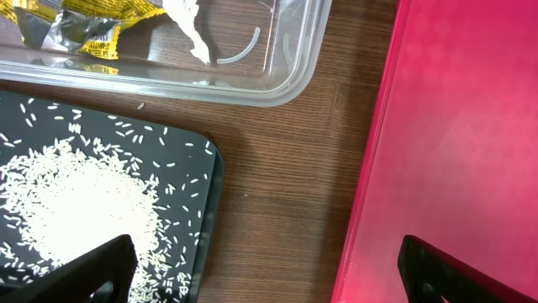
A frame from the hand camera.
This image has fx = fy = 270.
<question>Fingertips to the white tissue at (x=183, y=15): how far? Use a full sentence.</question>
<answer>From the fingertips, the distance to the white tissue at (x=183, y=15) comes to 16.2 cm.</answer>
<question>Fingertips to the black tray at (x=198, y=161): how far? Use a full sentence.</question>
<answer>From the fingertips, the distance to the black tray at (x=198, y=161) comes to 13.3 cm.</answer>
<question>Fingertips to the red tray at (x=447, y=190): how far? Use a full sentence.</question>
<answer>From the fingertips, the distance to the red tray at (x=447, y=190) comes to 21.6 cm.</answer>
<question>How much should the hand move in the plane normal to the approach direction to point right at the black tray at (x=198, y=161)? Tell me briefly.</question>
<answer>Move the gripper 5.5 cm left and 2.8 cm down.</answer>
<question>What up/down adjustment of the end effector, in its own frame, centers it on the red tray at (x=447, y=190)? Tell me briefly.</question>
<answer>It's 6.4 cm down.</answer>
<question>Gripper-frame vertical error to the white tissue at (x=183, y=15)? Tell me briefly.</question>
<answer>Shift 7.5 cm up.</answer>
